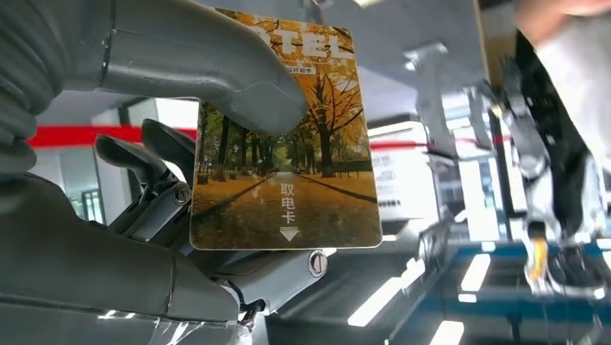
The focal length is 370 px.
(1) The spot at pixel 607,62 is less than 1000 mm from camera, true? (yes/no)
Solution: yes
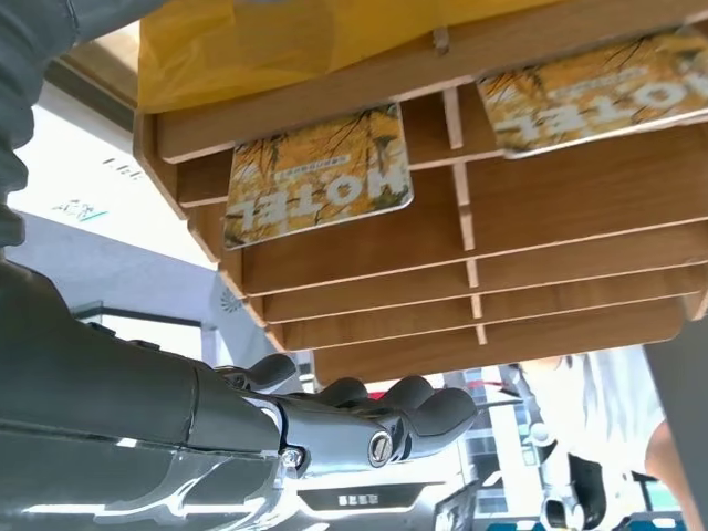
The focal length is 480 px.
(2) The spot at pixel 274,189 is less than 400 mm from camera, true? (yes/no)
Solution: yes
